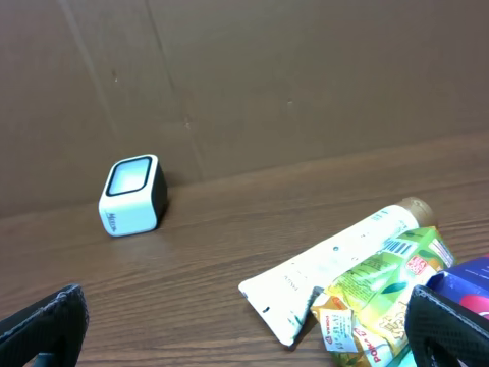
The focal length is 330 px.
Is the packet seen at 360,306 left or right of the gripper, and by how much (mm)? Right: 90 mm
Using the camera on my hand, how far up or down is the packet seen at 360,306 from where I point (mm)? Down: 124 mm
find the forward offset of the packet seen at 360,306 from the fingertips along the gripper's axis
Report lengths in mm. About 123 mm
